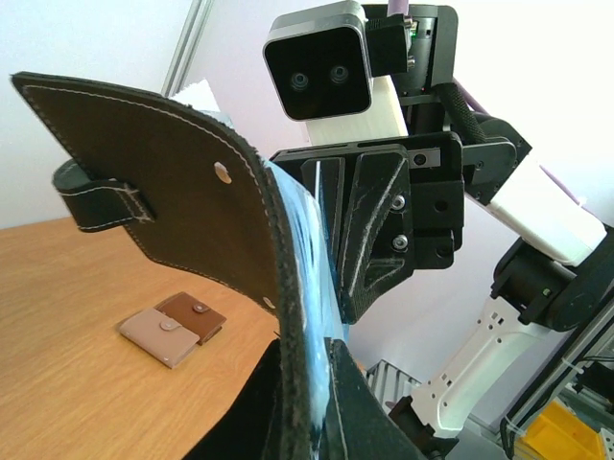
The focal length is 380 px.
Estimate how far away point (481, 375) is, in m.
0.46
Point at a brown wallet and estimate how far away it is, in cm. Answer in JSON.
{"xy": [156, 333], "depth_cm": 59.9}
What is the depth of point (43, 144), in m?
0.66
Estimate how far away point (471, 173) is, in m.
0.26
